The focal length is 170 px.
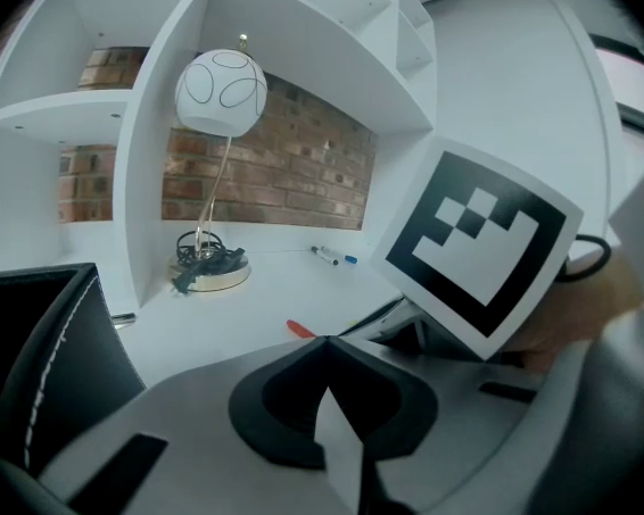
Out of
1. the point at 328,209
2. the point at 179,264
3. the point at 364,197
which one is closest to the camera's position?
the point at 179,264

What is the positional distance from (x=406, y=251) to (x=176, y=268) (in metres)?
0.310

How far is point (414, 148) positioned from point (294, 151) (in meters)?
0.429

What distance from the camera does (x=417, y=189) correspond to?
75mm

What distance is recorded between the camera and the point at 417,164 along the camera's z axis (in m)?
0.517

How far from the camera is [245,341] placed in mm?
166

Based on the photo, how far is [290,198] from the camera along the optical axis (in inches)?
21.98

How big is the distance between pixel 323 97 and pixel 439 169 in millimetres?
579

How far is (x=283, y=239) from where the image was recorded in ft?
1.663

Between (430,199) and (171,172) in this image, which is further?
(171,172)

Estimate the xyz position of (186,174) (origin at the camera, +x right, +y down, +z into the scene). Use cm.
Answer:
(-35.3, -21.3, 35.0)

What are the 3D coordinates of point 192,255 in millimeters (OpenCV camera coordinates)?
(-203, -2, 234)

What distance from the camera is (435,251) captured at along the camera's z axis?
0.070 meters

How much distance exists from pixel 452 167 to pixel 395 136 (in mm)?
693

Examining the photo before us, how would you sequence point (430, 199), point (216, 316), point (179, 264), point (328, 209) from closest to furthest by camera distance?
point (430, 199), point (216, 316), point (179, 264), point (328, 209)

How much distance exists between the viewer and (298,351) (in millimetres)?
68

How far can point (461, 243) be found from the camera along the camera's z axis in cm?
6.2

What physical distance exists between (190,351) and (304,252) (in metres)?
0.420

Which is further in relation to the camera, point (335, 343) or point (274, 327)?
point (274, 327)

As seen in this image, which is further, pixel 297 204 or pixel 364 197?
pixel 364 197

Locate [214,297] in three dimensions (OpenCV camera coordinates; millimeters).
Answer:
(-158, 59, 227)

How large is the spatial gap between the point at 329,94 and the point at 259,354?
24.88 inches

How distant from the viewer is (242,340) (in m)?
0.166
